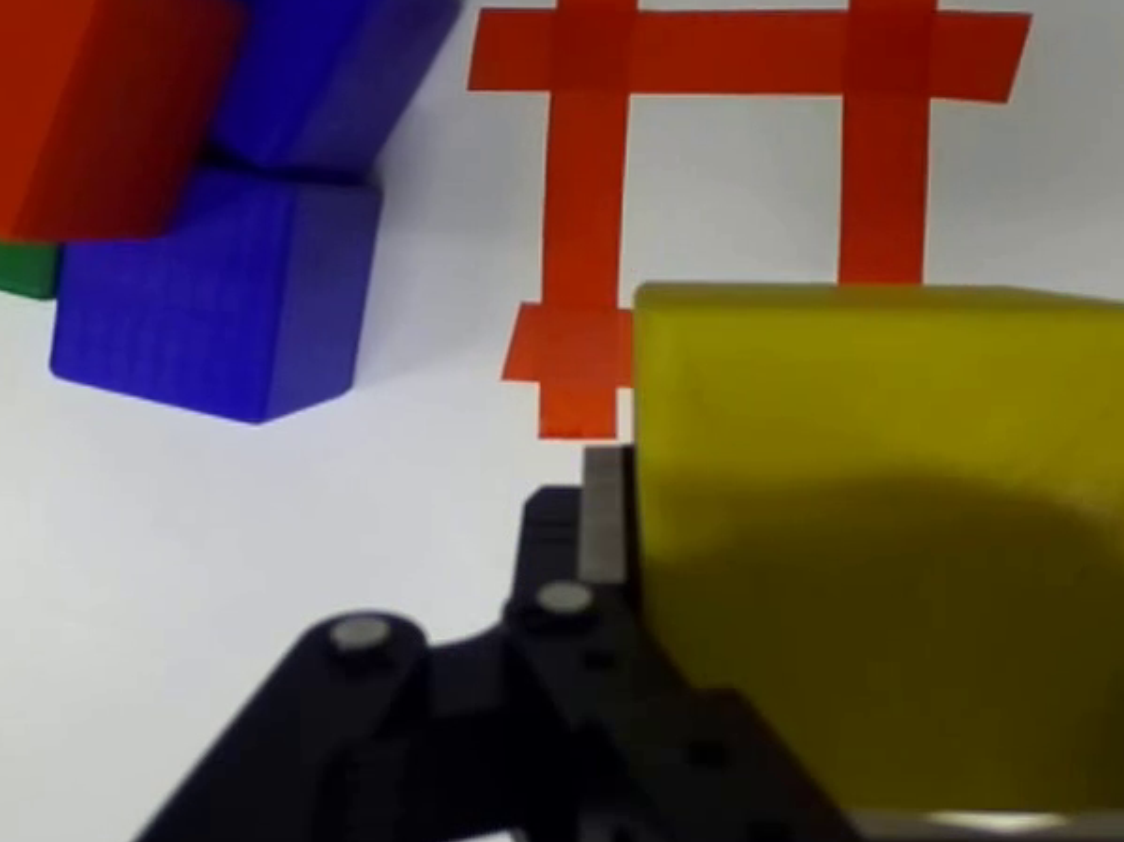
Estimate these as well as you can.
In a depth map coloured red for near and blue for far, would the red tape grid be redder than the yellow block located at (x=896, y=436)?
no

Printing this photo line by line beginning at the top, would the yellow block located at (x=896, y=436) start printing earlier than the red tape grid?
no

Which is nearer to bumping into the bottom border of the picture: the red tape grid or the yellow block located at (x=896, y=436)?
the yellow block

Would the yellow block located at (x=896, y=436) lead if the yellow block located at (x=896, y=436) and the red tape grid got reeled in toward the camera together?
yes

From the camera's view, would pushing the blue cube located at (x=212, y=314) on its left side make it slide toward the red tape grid?
yes

Pick the item nearer the photo's right edge: the red tape grid or the blue cube located at (x=212, y=314)?
the red tape grid

